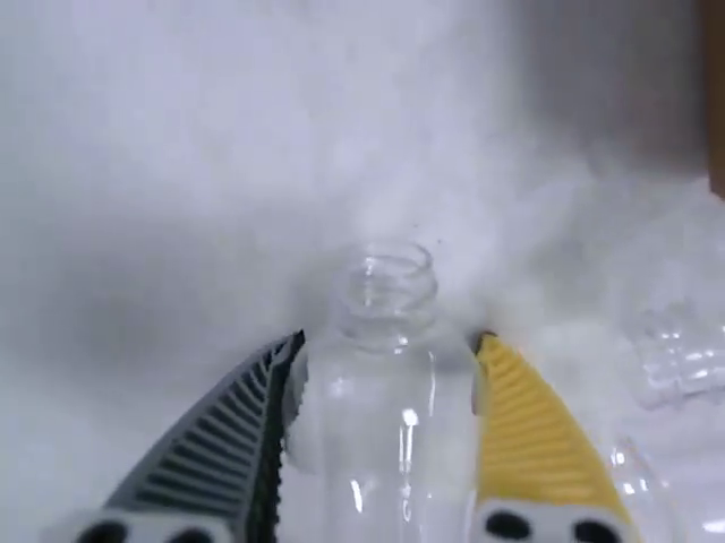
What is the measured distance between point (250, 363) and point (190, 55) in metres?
0.07

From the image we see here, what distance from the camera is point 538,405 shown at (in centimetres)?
11.7

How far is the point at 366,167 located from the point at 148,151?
45 millimetres

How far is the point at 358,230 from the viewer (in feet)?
0.37

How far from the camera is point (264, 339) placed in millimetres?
124

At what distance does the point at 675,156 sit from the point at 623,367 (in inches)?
2.01

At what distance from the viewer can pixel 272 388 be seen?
0.407ft

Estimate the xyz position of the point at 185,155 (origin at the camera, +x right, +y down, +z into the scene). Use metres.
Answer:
(-0.036, -0.024, 0.105)

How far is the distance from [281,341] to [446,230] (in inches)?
1.92

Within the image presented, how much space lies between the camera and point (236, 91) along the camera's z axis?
0.10 meters

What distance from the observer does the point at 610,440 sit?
0.13 m

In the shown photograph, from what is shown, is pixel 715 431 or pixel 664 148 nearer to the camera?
pixel 664 148

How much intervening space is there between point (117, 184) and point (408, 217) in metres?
0.06

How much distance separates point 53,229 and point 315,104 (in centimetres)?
6.3

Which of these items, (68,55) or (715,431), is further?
(715,431)

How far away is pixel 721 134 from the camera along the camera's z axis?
0.10 meters

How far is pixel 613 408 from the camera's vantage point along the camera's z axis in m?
0.13

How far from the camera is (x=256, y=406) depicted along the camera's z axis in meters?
0.12

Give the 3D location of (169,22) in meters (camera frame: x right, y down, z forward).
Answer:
(-0.036, -0.046, 0.095)

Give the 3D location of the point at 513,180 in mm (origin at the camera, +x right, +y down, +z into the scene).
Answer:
(32, -19, 108)
